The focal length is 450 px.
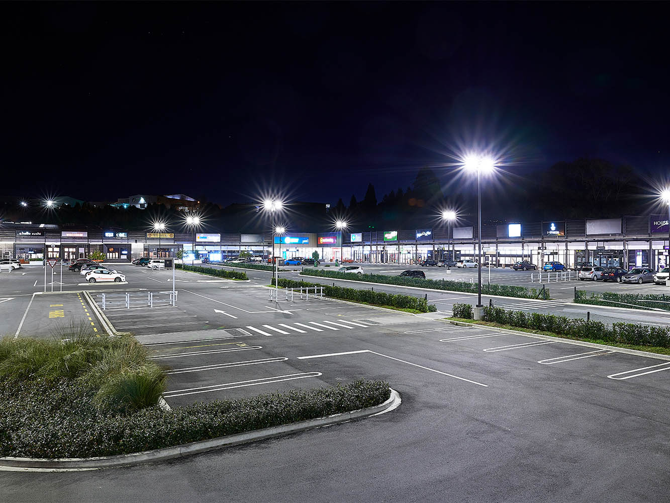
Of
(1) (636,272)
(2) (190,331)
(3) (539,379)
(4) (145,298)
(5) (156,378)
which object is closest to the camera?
(5) (156,378)

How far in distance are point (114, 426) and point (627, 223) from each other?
217 ft

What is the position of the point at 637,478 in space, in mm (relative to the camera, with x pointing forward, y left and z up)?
(6872, -4627, -3479)

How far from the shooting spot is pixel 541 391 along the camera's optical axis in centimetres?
1130

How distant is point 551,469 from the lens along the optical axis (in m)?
7.16

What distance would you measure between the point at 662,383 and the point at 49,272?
69758 mm

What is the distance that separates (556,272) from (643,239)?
38.2 feet

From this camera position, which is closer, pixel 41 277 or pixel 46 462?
pixel 46 462

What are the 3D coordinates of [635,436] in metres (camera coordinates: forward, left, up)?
(8.43, -5.63, -3.47)

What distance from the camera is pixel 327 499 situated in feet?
20.6

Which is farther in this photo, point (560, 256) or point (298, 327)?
point (560, 256)

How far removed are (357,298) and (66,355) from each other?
21537 mm

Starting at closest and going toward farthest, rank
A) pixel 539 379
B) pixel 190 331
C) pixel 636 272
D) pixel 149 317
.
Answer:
1. pixel 539 379
2. pixel 190 331
3. pixel 149 317
4. pixel 636 272

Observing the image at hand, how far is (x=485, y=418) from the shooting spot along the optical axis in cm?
945

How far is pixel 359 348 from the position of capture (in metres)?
16.7

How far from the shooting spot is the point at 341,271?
63.3m

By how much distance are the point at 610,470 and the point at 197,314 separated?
22384 millimetres

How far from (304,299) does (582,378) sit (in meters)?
23.3

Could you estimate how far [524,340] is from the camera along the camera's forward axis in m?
18.1

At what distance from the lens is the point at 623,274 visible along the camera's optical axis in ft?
155

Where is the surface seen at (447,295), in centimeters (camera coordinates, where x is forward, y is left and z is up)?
(3623, -901, -351)

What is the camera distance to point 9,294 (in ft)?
117

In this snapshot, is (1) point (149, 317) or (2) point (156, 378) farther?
(1) point (149, 317)
